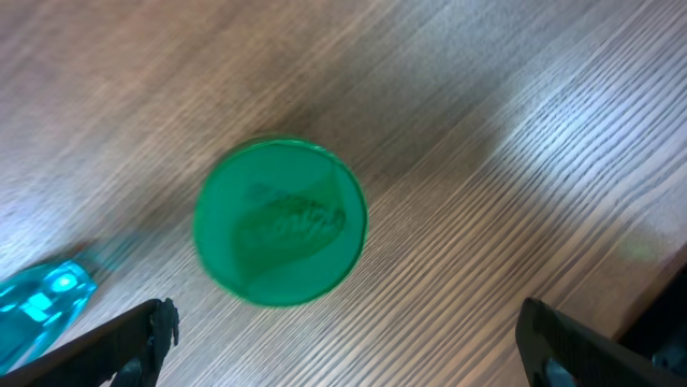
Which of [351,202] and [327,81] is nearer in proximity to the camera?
[351,202]

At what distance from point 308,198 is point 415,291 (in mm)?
150

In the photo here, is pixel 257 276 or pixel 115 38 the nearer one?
pixel 257 276

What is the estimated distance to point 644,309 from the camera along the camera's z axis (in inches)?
12.36

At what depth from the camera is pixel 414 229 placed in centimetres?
24.0

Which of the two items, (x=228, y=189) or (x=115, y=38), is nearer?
(x=228, y=189)

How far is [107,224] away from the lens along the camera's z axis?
0.193m

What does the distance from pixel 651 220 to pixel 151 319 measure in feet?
1.227

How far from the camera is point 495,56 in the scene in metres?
0.229

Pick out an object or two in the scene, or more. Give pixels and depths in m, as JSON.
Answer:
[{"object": "round green tub", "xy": [281, 219], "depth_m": 0.133}]

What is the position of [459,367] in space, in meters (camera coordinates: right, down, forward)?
(0.092, 0.137, 0.275)

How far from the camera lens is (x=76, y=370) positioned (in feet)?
0.210

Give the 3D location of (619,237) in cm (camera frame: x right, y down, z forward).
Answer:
(23.2, 3.6, 29.0)

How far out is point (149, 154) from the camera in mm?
191

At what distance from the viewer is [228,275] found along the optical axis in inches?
5.26

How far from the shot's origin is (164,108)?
18.8 centimetres

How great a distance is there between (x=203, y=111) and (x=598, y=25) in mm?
274

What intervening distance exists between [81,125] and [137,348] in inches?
5.97
